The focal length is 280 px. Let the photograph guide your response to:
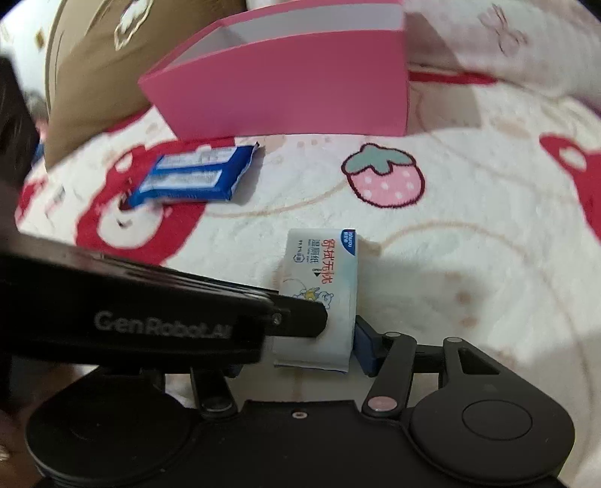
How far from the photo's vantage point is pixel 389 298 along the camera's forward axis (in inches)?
6.12

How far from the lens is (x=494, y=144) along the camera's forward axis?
0.197 metres

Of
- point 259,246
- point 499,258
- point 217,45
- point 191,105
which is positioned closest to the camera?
point 499,258

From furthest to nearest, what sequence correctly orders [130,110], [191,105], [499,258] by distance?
[130,110] > [191,105] > [499,258]

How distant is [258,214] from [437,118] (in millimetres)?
202

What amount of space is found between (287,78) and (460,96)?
202 mm

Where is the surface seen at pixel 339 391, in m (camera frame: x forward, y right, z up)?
(0.127, 0.020, -0.065)

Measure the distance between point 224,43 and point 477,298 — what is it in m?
0.478

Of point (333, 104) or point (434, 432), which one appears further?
point (333, 104)

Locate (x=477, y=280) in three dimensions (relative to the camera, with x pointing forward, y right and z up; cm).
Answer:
(14.4, 10.8, -1.2)

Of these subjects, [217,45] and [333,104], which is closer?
[333,104]

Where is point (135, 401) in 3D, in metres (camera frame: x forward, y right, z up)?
(0.052, -0.039, -0.034)

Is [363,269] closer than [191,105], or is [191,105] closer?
[363,269]

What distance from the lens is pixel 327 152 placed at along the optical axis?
0.789ft

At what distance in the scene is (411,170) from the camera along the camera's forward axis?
0.204 m

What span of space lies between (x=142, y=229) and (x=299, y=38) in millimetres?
231

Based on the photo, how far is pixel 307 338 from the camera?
0.392 ft

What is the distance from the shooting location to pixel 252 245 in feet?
0.671

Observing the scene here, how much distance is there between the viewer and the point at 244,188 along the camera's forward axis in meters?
0.243

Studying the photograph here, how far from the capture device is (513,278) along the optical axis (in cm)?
13.7

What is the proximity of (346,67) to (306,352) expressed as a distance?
0.208m

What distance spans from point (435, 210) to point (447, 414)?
0.531 ft

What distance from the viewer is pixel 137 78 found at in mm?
386
